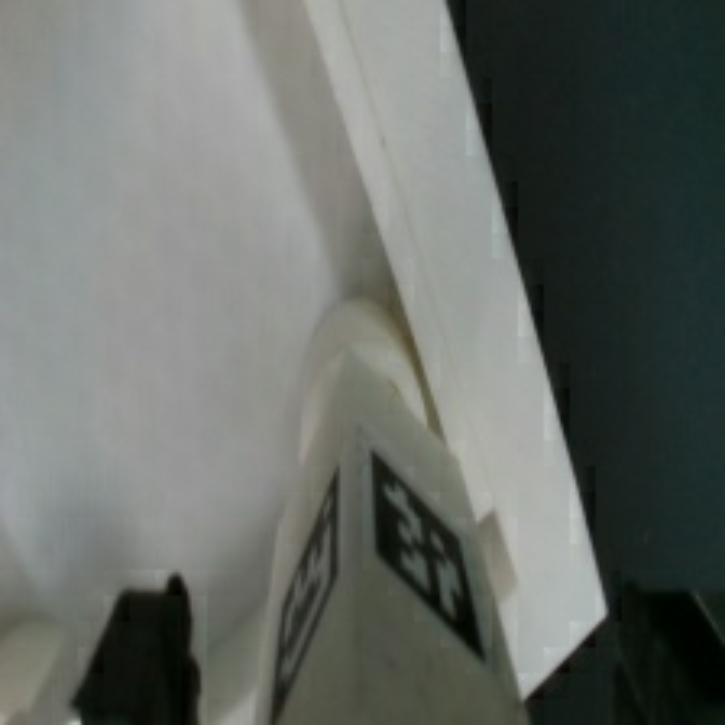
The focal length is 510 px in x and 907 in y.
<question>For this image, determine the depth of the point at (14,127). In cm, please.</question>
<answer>Somewhere near 13.6 centimeters.</answer>
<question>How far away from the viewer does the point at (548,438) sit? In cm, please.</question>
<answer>The camera is 13.2 centimeters from the point at (548,438).</answer>
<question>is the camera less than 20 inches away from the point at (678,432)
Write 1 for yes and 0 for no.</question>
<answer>1</answer>
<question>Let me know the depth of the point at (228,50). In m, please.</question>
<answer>About 0.137 meters.</answer>
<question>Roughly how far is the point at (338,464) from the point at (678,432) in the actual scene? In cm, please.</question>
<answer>Around 13.1 centimeters, point to point.</answer>
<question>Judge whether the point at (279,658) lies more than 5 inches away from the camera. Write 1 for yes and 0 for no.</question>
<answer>0</answer>
